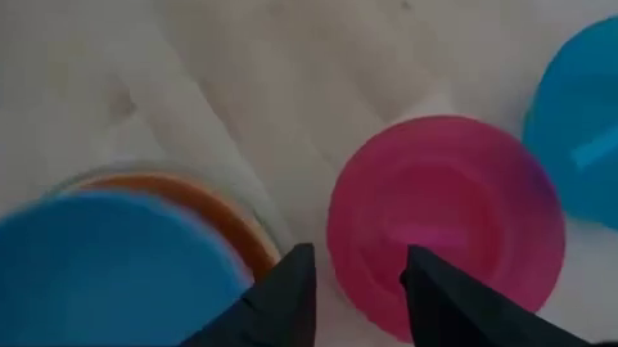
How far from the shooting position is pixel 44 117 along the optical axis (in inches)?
11.81

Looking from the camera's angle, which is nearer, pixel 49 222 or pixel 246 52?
pixel 49 222

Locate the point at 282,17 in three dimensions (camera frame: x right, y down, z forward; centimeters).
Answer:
(-1.8, -10.7, 29.1)

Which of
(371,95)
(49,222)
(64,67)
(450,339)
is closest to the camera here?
(450,339)

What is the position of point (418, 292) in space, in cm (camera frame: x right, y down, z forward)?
(2.3, 2.5, 8.8)

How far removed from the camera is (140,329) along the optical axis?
198mm

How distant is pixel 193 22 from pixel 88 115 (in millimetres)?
98

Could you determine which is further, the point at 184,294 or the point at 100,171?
the point at 100,171

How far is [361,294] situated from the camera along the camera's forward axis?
24.9 cm

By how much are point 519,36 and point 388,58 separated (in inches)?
3.36

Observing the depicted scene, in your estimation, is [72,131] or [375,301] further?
[72,131]

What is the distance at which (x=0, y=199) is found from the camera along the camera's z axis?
0.963 feet

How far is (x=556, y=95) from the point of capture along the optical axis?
0.831 ft

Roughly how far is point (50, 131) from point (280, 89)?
0.546 feet

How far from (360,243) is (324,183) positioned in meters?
0.045

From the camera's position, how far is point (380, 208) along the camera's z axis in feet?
0.845

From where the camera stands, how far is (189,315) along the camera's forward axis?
190 millimetres

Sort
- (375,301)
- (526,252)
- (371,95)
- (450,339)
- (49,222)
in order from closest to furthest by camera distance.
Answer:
(450,339) → (49,222) → (526,252) → (375,301) → (371,95)

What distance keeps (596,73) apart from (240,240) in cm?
22.9

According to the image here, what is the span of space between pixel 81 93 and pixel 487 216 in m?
0.286

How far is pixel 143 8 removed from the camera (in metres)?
0.304

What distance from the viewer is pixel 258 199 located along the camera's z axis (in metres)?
0.271

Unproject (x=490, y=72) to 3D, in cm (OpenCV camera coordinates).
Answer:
(11.7, -6.5, 26.8)
